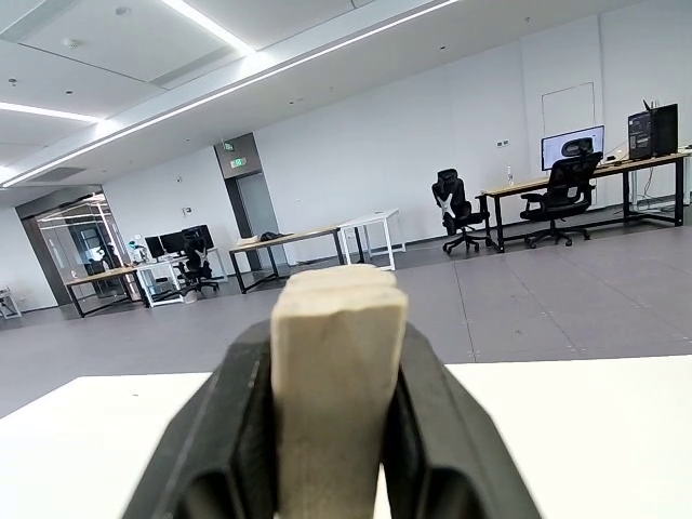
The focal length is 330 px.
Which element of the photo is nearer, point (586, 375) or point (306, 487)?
point (306, 487)

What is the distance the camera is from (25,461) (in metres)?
0.41

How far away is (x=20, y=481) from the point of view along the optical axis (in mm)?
378

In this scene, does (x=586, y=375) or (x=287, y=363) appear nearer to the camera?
(x=287, y=363)

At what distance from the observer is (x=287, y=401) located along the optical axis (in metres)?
0.06

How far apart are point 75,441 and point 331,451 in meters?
0.53

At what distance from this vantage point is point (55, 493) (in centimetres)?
34.6

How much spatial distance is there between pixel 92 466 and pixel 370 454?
18.02 inches

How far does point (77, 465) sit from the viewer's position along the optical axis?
384mm

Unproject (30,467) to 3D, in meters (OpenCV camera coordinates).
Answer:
(-0.388, 0.226, 0.399)

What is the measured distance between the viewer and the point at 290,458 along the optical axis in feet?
0.22

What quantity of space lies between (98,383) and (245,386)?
68.9 cm

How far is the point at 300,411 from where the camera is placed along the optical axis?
0.208 ft

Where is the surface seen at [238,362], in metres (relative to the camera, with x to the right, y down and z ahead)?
(-0.022, 0.016, 0.070)

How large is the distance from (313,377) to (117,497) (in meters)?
0.39

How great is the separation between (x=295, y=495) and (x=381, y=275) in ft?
0.17

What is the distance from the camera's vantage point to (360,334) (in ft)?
0.20

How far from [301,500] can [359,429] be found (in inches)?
0.85

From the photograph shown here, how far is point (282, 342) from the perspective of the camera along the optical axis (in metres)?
0.06

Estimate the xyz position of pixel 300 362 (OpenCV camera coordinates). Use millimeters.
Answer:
(-8, 14, 61)
